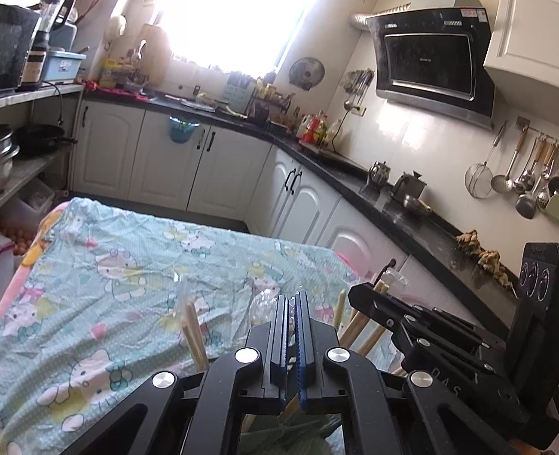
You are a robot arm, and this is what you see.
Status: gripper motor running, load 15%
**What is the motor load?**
The motor load is 15%.

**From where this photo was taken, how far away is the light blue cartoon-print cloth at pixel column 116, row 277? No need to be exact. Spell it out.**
thirty-eight centimetres

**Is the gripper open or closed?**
The gripper looks closed, with its two dark fingers side by side.

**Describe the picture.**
A dark robot gripper is in front of a table with a light blue patterned cloth, in a kitchen with white cabinets, a dark countertop, a range hood and hanging utensils.

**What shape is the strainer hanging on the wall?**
The hanging strainer is round.

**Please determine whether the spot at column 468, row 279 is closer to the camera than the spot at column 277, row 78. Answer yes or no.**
yes

